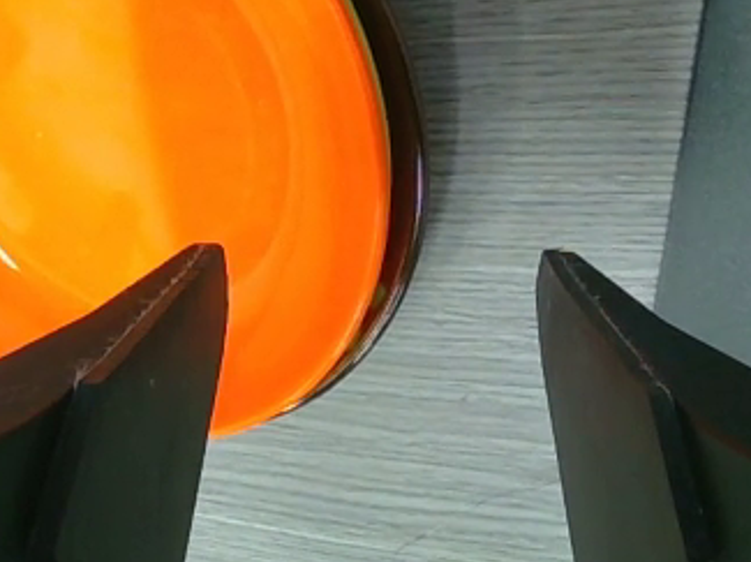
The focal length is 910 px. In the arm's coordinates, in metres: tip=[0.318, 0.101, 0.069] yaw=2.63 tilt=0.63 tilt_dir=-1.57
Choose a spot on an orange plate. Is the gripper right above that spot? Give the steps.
Orange plate: pixel (79, 47)
Spot straight below the gripper: (443, 188)
Error right in the picture ≈ -0.086 m
Error up in the picture ≈ 0.022 m
Picture right, in the arm's axes = (cos(yaw), sin(yaw)) = (cos(2.63), sin(2.63)) = (-0.872, 0.490)
Picture up, in the arm's axes = (-sin(yaw), cos(yaw)) = (-0.490, -0.872)
Move = error right × picture right + error up × picture up = -0.086 × (-0.872, 0.490) + 0.022 × (-0.490, -0.872) = (0.064, -0.061) m
Goal = tip + move = (0.318, 0.101) + (0.064, -0.061) = (0.382, 0.040) m
Distance to move = √(0.064² + (-0.061)²) = 0.088 m
Lined up (within 0.02 m)? 0.088 ≥ 0.02, so no
